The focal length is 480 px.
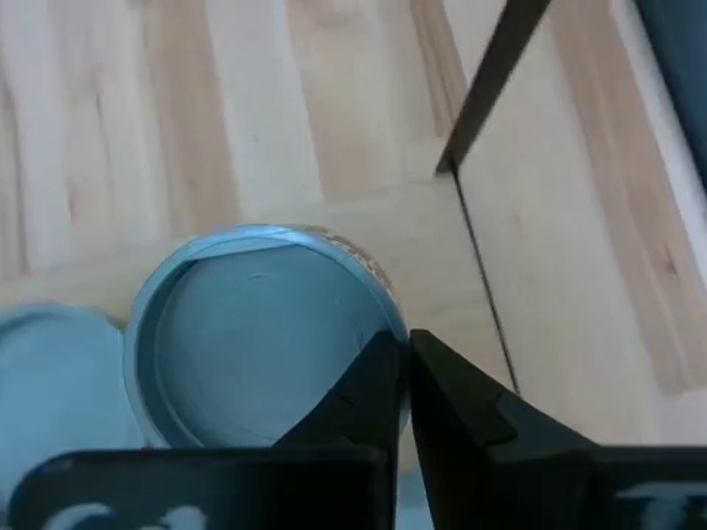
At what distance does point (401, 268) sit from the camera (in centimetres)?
19.7

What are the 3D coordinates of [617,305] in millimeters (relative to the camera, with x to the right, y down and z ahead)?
(130, 20, 232)

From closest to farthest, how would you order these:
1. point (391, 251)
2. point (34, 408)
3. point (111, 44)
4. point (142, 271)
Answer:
point (34, 408) < point (391, 251) < point (142, 271) < point (111, 44)

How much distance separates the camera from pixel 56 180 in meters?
0.250

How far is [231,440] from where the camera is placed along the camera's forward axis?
4.62 inches

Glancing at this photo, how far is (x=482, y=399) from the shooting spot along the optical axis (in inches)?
2.78

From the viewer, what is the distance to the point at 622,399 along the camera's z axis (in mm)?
224

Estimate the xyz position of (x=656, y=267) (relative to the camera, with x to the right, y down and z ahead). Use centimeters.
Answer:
(15.1, 0.1, 23.5)

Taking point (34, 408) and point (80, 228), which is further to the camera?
point (80, 228)

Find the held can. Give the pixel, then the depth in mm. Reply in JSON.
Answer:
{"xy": [262, 354], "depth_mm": 116}

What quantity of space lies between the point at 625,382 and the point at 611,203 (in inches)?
3.50

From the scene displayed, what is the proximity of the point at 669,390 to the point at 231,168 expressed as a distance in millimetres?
243

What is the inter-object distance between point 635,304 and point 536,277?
0.050 m

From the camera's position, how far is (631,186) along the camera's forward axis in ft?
0.797

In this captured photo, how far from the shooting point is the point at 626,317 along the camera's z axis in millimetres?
231

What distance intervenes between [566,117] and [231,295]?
0.704 feet

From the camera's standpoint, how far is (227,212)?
0.804 feet

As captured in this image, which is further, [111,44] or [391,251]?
[111,44]
